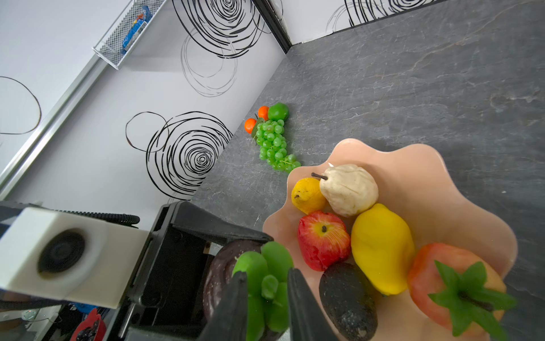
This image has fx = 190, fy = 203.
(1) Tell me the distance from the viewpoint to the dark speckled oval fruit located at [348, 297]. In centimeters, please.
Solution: 18.2 cm
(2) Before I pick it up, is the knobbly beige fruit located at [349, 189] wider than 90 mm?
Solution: no
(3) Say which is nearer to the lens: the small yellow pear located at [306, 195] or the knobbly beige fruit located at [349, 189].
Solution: the knobbly beige fruit
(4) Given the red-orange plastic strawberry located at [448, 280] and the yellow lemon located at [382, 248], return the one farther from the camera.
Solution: the yellow lemon
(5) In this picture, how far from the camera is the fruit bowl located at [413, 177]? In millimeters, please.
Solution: 228 mm
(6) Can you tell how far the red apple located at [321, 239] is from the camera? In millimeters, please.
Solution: 232 mm
